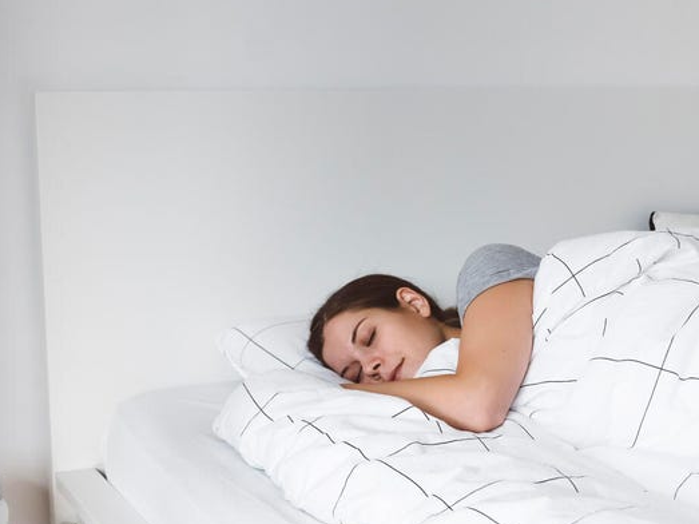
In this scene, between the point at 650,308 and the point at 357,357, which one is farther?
the point at 357,357

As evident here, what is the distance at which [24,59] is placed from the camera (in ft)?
6.56

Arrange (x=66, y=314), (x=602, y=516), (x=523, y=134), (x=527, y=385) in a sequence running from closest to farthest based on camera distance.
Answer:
(x=602, y=516) → (x=527, y=385) → (x=66, y=314) → (x=523, y=134)

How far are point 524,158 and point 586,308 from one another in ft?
2.66

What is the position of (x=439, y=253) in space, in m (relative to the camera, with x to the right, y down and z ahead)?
(0.18, -0.02, 2.32)

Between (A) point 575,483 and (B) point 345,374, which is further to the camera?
(B) point 345,374

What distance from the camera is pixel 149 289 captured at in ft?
6.77

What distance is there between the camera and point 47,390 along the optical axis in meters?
2.05

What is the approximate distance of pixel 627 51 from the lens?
260cm

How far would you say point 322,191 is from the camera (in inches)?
86.7

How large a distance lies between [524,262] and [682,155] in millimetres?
911

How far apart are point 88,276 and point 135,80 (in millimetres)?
374

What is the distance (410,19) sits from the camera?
2.33 metres

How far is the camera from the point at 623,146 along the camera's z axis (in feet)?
8.24

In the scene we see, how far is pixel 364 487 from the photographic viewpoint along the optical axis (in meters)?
1.35

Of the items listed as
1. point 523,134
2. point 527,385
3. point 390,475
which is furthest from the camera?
point 523,134

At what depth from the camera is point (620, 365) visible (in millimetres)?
1516

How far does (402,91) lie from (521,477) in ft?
3.75

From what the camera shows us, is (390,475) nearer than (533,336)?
Yes

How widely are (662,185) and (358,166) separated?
0.74 meters

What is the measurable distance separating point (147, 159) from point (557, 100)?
0.90 metres

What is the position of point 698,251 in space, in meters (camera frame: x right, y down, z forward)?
(0.50, -0.01, 1.67)

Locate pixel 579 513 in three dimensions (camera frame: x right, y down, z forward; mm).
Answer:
(232, 256, 1145)
